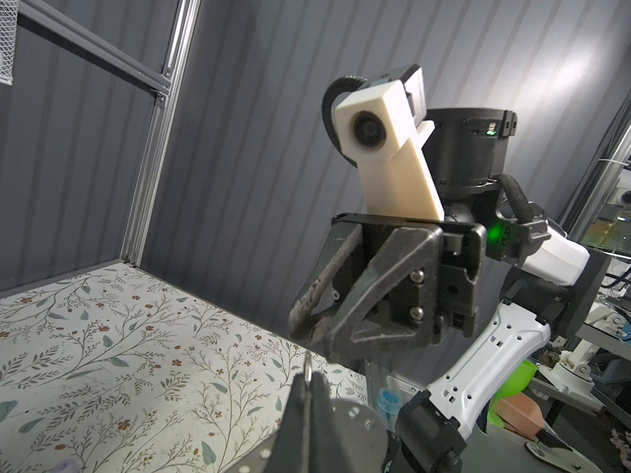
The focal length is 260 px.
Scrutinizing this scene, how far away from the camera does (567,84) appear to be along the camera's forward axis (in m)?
0.586

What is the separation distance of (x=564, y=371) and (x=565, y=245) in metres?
1.046

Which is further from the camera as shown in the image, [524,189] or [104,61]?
[524,189]

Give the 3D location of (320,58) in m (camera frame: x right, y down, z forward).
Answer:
(0.011, -0.401, 0.636)

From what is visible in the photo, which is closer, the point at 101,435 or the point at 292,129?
the point at 101,435

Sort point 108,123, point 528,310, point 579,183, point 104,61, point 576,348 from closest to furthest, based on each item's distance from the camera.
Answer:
1. point 528,310
2. point 104,61
3. point 108,123
4. point 579,183
5. point 576,348

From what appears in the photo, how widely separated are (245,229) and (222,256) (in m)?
0.101

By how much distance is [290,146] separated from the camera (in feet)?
2.214

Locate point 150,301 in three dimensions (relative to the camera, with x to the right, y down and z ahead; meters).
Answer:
(-0.384, 0.142, 0.603)

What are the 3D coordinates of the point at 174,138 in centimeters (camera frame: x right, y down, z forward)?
(-38.8, -25.2, 71.1)

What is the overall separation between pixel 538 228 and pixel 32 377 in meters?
0.634

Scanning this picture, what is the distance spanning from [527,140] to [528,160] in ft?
0.134

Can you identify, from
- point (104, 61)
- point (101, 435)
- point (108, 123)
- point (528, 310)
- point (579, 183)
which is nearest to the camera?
point (101, 435)

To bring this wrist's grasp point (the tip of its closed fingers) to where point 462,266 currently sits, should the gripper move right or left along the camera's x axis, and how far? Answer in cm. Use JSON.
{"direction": "right", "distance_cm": 8.8}

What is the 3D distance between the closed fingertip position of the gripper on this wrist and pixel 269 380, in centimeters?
49.3

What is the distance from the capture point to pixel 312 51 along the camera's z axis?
0.636 metres

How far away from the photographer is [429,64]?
61.1cm

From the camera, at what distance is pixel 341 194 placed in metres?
0.676

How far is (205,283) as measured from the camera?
0.761 meters

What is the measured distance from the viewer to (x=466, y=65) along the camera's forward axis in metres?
0.603

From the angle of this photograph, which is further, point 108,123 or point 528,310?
point 108,123

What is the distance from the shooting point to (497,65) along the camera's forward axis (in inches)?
23.45

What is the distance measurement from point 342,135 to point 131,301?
0.632m

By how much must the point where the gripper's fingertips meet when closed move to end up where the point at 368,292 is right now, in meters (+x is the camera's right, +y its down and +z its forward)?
(0.029, -0.024, 0.037)

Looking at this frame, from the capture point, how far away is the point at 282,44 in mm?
643

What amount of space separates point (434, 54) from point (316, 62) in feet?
0.874

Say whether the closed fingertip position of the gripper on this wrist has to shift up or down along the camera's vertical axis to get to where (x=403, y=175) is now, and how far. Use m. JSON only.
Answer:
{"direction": "up", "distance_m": 0.084}
